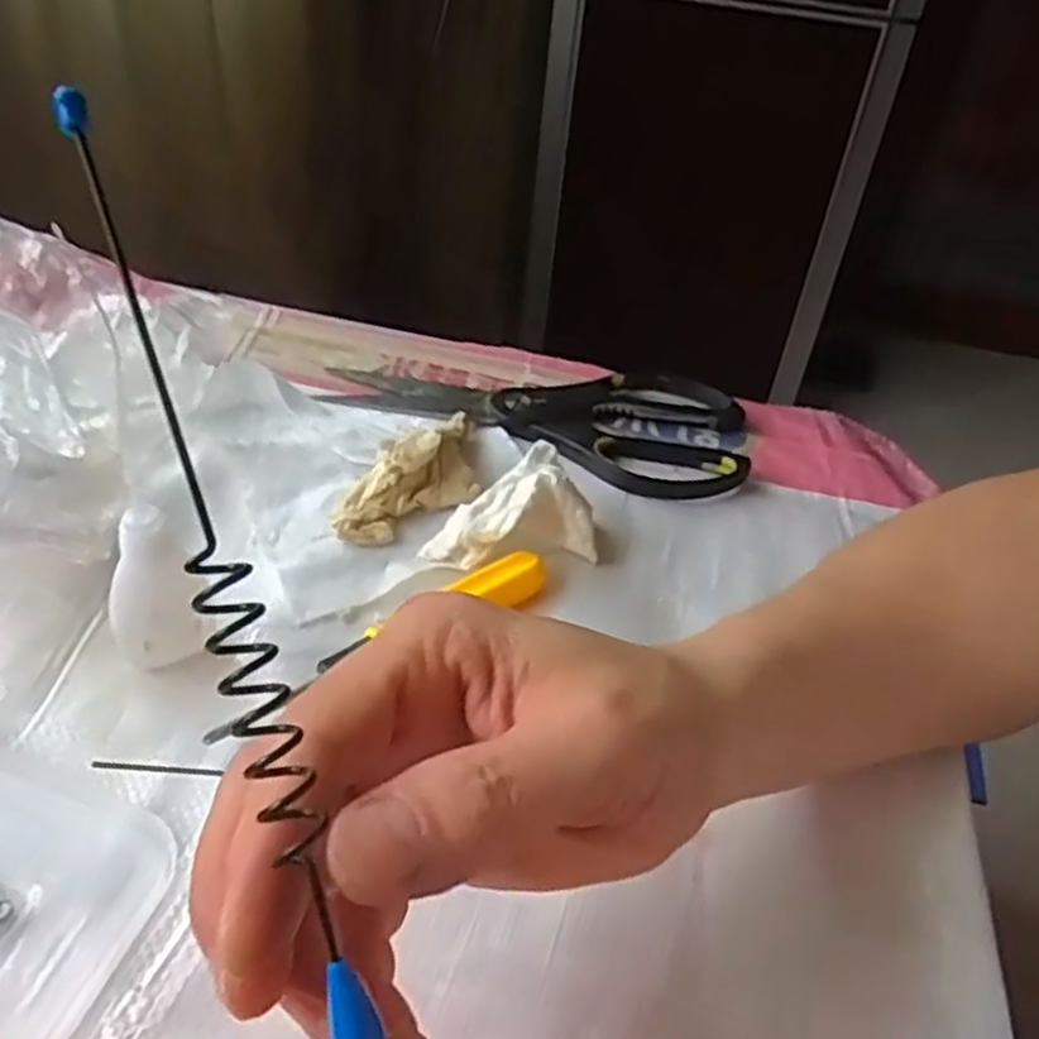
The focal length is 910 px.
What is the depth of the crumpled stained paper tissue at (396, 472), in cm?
41.3
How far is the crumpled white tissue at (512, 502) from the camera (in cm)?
39.3
